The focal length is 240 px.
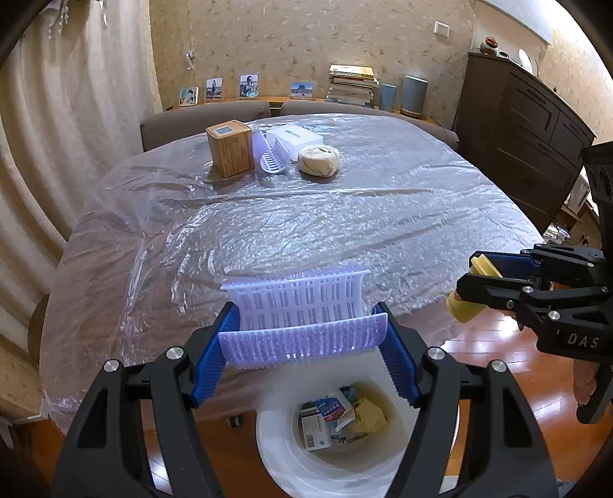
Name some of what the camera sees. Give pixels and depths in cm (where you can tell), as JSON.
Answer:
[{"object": "white box", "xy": [295, 138], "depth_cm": 31.5}, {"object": "white slatted tray", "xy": [299, 307], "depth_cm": 11.7}, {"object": "brown box", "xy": [230, 148], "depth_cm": 26.1}, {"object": "cup", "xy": [466, 307], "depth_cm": 13.0}, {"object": "bench", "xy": [204, 121], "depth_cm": 108.0}, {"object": "white bin", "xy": [291, 456]}]

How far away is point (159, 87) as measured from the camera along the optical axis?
3.809ft

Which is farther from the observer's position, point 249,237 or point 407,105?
point 407,105

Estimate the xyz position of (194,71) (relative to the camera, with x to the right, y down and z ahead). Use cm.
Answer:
(-74.8, -119.4, 108.5)

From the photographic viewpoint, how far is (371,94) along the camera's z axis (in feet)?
3.30

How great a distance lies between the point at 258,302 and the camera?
0.378 ft

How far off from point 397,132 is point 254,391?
1.647 feet

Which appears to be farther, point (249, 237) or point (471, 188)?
point (471, 188)

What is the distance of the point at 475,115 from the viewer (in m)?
0.82

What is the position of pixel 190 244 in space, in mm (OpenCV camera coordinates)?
(-117, -7, 218)

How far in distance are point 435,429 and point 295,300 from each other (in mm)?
87

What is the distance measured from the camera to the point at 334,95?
105.1cm

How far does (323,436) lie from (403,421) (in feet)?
0.52

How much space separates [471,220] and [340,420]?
41.0cm

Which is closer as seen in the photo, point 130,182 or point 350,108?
point 130,182

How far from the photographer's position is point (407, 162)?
0.34m

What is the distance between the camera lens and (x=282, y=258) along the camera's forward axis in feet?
0.67

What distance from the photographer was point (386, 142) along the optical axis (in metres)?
0.38
